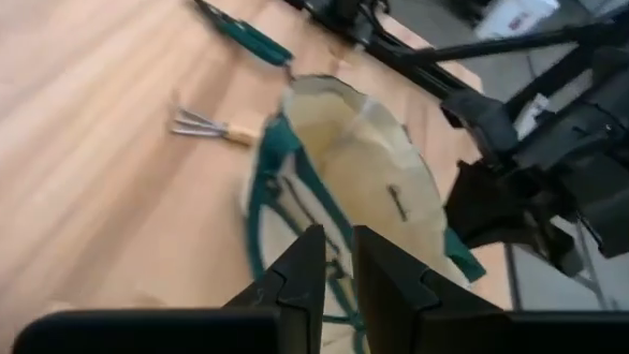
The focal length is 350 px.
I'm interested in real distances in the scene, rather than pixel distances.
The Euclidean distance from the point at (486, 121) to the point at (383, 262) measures 18.4cm.
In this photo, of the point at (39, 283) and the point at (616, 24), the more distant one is the point at (616, 24).
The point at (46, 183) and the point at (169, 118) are 12.8cm apart.
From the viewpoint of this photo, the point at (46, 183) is 27.6cm away.
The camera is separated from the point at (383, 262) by 7.8cm.
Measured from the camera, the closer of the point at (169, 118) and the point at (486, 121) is the point at (486, 121).
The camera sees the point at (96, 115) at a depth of 32.8cm.
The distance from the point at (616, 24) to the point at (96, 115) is 69.0cm.
